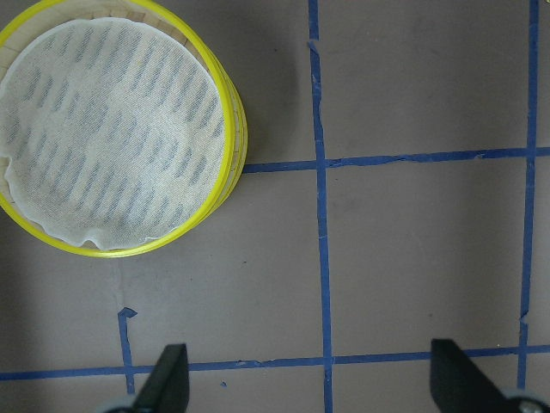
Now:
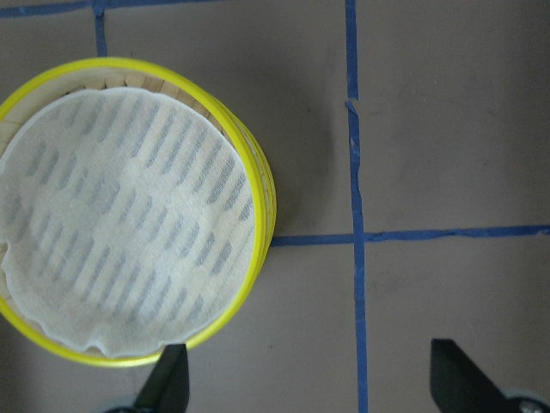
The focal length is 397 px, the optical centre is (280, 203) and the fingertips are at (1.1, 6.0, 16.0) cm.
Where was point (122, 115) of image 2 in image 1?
[108, 44]
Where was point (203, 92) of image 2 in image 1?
[180, 20]
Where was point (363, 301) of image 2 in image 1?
[325, 220]
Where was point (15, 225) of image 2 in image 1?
[15, 144]
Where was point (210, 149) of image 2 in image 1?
[186, 73]
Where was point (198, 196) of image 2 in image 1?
[177, 116]
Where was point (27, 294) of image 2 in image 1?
[28, 203]
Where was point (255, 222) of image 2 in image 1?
[225, 137]
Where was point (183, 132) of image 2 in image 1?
[162, 59]
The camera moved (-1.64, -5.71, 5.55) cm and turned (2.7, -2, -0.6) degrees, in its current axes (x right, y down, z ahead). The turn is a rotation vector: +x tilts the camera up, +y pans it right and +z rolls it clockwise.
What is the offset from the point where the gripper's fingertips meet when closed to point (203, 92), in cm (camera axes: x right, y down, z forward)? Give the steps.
In image 1: (180, 20)
Lens distortion: small
Without the rotation = (180, 20) rotated by (-2.7, 2, 0.6) degrees = (198, 43)
Shift in y = 43 - 92 = -49 px
Pixels from centre = 43 - 203 = -160 px
Depth = (focal length · move down - pixels from centre · move ahead) / shift = (397 · (-5.71) - (-160) · 5.55) / (-49) = (-2266.87 - (-888)) / (-49) = -1378.87 / (-49) = 28.1 cm
Right of the camera = (x - centre x) · depth / focal length = (203 - 280) · 28.1 / 397 = -5.5 cm
Down from the camera = (y - centre y) · depth / focal length = (92 - 203) · 28.1 / 397 = -7.9 cm
Offset = (right, down, depth) - fingertips = (-5.5, -7.9, 28.1) - (1.1, 6.0, 16.0) = (-6.6, -13.9, 12.1) cm
Between the fingers? no
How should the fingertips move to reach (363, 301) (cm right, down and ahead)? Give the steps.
In image 1: (325, 220)
Lens distortion: small
Without the rotation = (325, 220) rotated by (-2.7, 2, 0.6) degrees = (339, 239)
Shift in y = 239 - 301 = -62 px
Pixels from centre = 239 - 203 = 36 px
Depth = (focal length · move down - pixels from centre · move ahead) / shift = (397 · (-5.71) - 36 · 5.55) / (-62) = (-2266.87 - 199.8) / (-62) = -2466.67 / (-62) = 39.8 cm
Right of the camera = (x - centre x) · depth / focal length = (363 - 280) · 39.8 / 397 = 8.3 cm
Down from the camera = (y - centre y) · depth / focal length = (301 - 203) · 39.8 / 397 = 9.8 cm
Offset = (right, down, depth) - fingertips = (8.3, 9.8, 39.8) - (1.1, 6.0, 16.0) = (7.2, 3.8, 23.8) cm
Between the fingers? no
